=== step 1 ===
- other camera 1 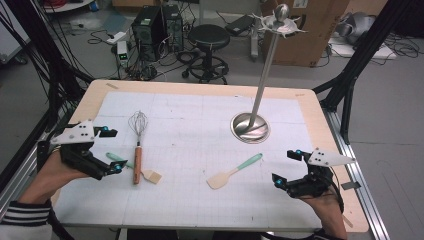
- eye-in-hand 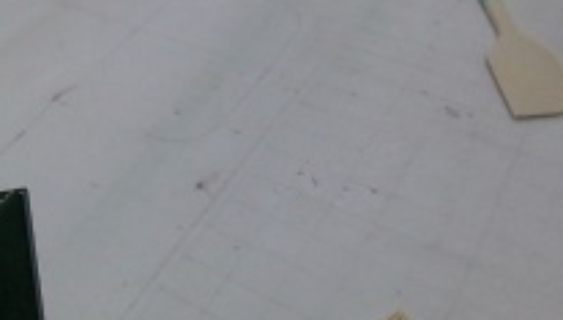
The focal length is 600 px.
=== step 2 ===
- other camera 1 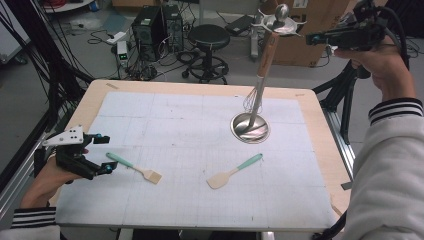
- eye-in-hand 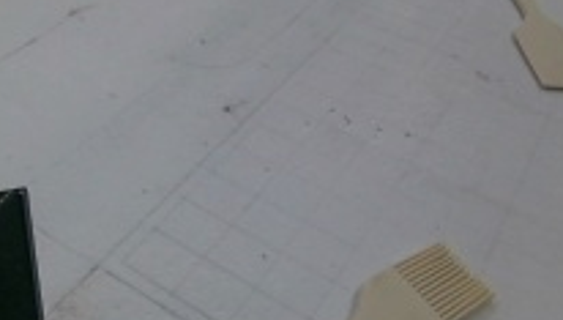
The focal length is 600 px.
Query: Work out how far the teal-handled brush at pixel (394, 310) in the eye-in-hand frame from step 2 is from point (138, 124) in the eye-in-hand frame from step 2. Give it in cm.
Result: 14.4 cm.
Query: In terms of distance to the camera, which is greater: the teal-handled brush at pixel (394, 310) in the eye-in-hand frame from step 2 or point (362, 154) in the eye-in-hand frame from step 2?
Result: Point (362, 154) in the eye-in-hand frame from step 2.
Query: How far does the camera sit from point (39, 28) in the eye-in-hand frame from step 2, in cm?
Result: 32.5 cm.
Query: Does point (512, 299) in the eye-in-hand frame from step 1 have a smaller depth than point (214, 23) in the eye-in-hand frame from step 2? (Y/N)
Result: Y.
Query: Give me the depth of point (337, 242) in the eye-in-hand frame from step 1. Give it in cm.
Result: 28.3 cm.
